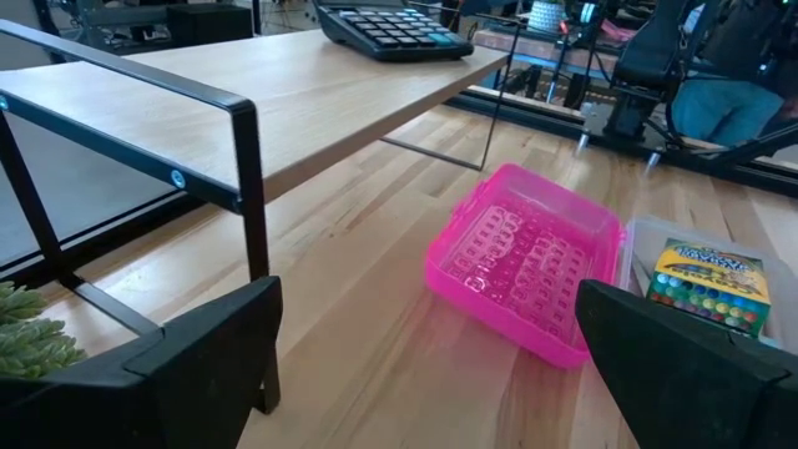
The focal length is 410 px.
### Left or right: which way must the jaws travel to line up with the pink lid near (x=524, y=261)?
right

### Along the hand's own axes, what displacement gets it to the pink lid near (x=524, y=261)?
Right 9.4 centimeters, down 9.0 centimeters, forward 22.0 centimeters

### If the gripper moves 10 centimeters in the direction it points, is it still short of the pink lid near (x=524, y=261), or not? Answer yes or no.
Yes

